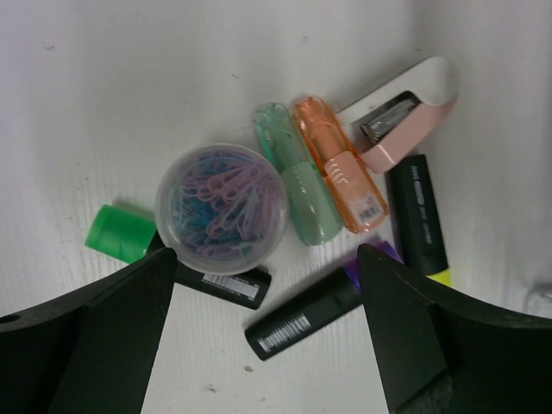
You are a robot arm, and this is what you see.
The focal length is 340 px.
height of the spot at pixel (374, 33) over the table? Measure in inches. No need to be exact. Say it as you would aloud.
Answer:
Zero inches.
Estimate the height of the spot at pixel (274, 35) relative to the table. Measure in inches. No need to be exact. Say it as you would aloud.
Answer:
Zero inches.
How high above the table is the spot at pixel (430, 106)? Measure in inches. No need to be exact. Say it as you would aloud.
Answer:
One inch.
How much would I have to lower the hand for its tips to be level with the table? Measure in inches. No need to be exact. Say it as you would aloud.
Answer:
Two inches.
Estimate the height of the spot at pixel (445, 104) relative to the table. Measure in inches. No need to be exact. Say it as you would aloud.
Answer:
One inch.
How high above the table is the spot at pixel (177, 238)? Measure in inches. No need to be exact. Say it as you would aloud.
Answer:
Two inches.
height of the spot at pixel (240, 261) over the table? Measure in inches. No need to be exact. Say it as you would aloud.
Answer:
Two inches.
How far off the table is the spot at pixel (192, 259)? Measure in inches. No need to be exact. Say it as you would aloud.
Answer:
Two inches.
